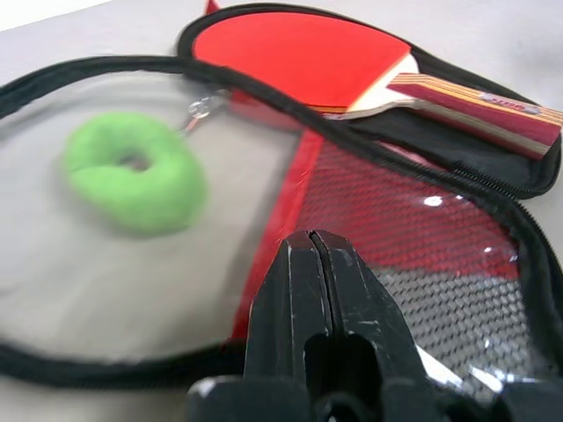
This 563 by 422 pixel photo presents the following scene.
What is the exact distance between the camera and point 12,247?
0.138 metres

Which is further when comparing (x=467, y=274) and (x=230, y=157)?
(x=230, y=157)

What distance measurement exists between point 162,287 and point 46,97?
13.8 centimetres

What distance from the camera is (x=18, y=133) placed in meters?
0.179

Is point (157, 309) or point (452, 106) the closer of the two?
point (157, 309)

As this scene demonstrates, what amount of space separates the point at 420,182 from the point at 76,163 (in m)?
0.162

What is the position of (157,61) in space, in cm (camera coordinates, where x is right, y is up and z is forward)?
(-7.0, 8.7, 19.8)

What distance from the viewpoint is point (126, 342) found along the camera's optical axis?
0.117m

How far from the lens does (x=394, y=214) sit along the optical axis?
0.161 meters

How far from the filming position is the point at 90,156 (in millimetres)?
155

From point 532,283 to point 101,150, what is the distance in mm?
195

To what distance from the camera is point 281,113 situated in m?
0.197

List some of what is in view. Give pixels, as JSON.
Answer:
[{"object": "red mesh pocket", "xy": [413, 238]}]

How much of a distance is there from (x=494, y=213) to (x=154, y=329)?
0.159 meters

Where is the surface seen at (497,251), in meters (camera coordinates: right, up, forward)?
(0.097, -0.017, 0.154)

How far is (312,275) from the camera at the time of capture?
69mm

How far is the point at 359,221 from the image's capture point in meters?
0.155
